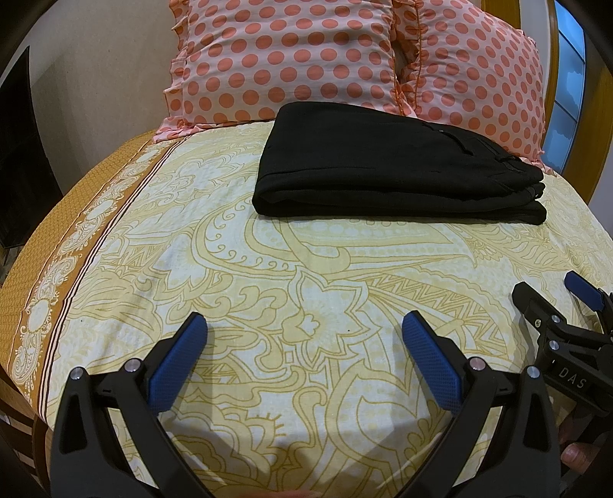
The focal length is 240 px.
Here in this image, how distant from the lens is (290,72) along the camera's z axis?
0.310 meters

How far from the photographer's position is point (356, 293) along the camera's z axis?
0.126m

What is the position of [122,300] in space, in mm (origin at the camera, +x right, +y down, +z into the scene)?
(-117, 32, 115)

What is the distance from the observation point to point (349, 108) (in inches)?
11.57

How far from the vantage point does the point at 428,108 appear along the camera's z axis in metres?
0.352

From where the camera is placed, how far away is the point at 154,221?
0.567 ft

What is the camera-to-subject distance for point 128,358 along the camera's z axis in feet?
0.303

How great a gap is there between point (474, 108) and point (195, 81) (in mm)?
527

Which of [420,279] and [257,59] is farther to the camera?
[257,59]

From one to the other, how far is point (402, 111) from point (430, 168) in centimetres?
25.1

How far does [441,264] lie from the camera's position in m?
0.138

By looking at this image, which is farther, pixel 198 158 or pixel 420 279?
pixel 198 158

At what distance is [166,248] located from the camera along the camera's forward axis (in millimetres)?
149

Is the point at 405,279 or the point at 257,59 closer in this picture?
the point at 405,279

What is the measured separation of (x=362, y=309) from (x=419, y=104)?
17.91 inches

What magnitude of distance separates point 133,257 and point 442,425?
0.218 metres

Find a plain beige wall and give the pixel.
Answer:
(115,69)

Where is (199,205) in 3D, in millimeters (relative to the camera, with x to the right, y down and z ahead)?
(-91, -39, 186)
